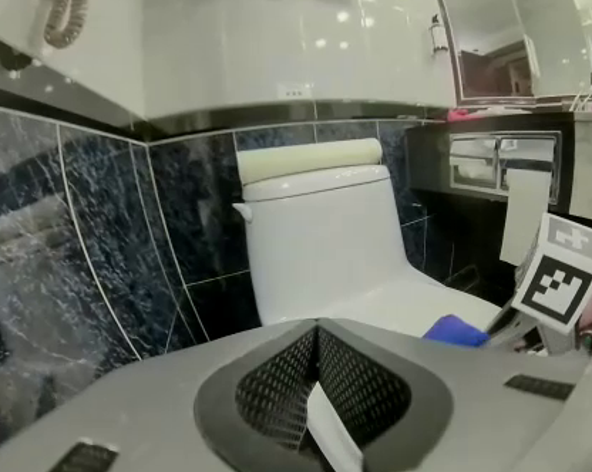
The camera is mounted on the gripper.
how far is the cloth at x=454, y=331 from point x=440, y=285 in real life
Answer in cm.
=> Around 27.7 cm, point to point.
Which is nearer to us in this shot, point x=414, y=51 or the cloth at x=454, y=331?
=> The cloth at x=454, y=331 is nearer.
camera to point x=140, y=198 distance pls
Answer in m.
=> 0.407 m or so.
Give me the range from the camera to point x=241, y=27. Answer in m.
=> It's 0.423 m away.
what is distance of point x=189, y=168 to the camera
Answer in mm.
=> Somewhere near 516 mm.
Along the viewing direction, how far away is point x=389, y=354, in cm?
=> The depth is 7.2 cm.
